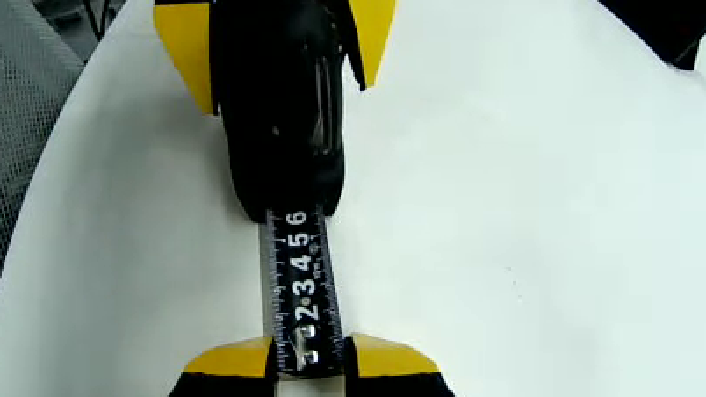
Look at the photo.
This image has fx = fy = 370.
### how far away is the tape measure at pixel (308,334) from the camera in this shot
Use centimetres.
11.8 cm

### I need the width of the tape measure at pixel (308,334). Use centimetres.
2.3 cm

